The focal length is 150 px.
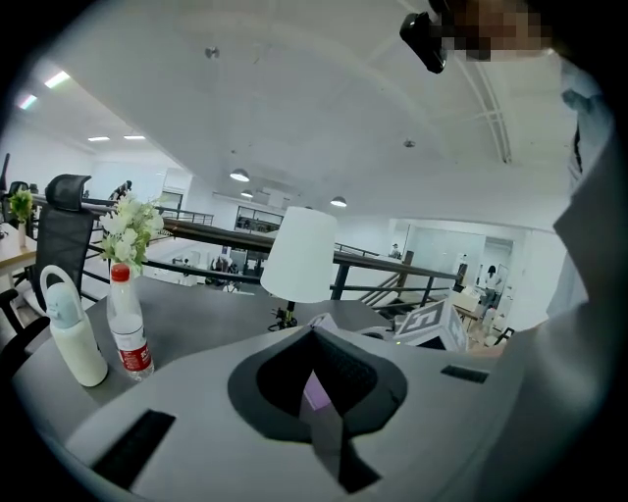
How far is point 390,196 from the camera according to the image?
3.83 meters

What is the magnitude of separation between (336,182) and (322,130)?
2.25m

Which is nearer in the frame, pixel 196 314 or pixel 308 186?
pixel 196 314

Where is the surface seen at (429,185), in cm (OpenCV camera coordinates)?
(279.5, -157.4, 288.8)

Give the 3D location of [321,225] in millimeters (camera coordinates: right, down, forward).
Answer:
(14, -48, 277)

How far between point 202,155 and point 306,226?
5000mm

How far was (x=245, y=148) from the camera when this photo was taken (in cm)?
345.8

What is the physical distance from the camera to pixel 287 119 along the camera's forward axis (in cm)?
253.9

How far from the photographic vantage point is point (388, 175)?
3.79m

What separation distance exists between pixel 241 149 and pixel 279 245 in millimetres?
4730

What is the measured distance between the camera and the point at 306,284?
27.0cm

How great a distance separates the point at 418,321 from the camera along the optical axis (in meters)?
0.14

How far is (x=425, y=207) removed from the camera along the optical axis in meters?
3.04

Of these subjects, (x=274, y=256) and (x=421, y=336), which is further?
(x=274, y=256)

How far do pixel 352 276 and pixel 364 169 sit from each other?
320.6cm

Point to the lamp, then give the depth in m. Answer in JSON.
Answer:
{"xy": [305, 256], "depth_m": 0.273}

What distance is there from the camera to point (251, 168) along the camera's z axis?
4510 mm

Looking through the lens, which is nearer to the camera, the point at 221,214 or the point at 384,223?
the point at 384,223
